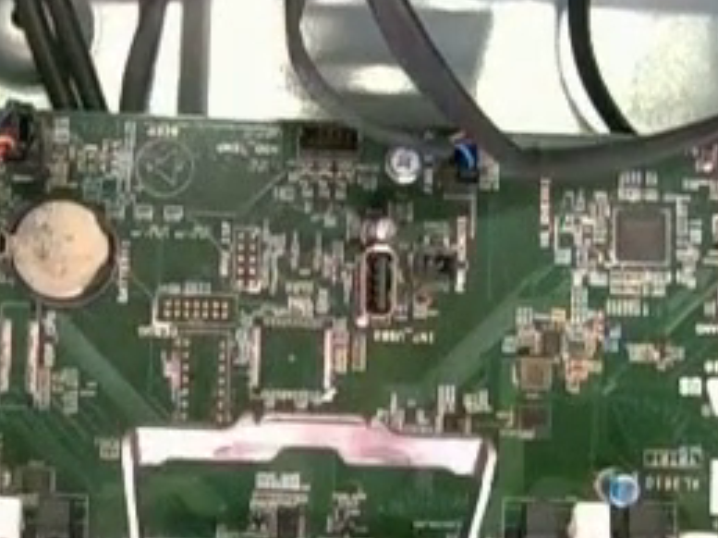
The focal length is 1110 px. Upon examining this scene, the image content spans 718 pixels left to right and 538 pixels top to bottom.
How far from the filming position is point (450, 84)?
19.2cm

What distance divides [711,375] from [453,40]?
9.4 cm

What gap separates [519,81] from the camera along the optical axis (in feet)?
0.841

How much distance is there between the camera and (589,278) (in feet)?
0.784

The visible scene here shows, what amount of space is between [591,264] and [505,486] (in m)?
0.051

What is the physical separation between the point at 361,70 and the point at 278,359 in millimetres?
70

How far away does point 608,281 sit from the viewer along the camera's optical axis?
23.9 cm

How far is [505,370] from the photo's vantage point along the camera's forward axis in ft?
0.770

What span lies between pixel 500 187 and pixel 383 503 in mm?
72

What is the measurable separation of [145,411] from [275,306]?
0.115 feet

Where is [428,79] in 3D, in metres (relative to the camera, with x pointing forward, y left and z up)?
(0.190, -0.011, 0.032)

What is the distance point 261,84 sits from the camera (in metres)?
0.251

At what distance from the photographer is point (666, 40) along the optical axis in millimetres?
261

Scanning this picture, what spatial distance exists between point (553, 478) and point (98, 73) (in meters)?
0.134

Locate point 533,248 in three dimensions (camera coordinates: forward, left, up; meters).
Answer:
(0.239, -0.037, 0.004)

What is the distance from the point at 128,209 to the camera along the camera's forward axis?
0.759 ft

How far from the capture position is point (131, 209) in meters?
0.231

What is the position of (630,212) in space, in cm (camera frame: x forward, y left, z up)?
(24.1, -5.8, 1.2)
